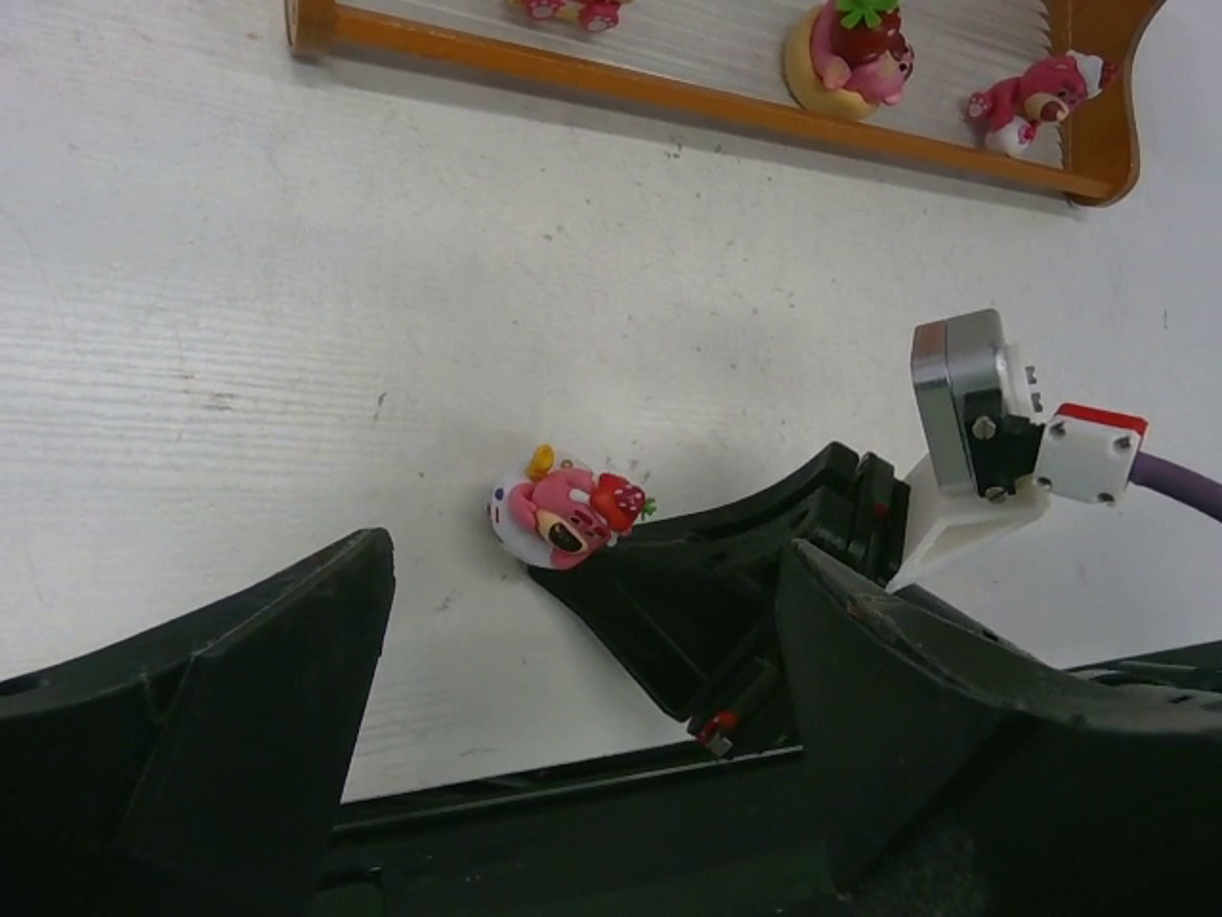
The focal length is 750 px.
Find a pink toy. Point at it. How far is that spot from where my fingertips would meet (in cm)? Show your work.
Where the fingertips would meet: pixel (581, 553), depth ≈ 14.9 cm
Pink toy: pixel (1041, 96), depth ≈ 41.0 cm
Forward = object depth - fingertip depth = 41.0 - 14.9 = 26.1 cm
Right of the fingertips ≈ 24.5 cm
Down from the fingertips ≈ -22.2 cm
Total distance = √(forward² + right² + down²) = √(26.1² + 24.5² + (-22.2)²) = 42.1 cm
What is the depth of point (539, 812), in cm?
28.9
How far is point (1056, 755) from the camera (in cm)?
5.6
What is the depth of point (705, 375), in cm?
34.2
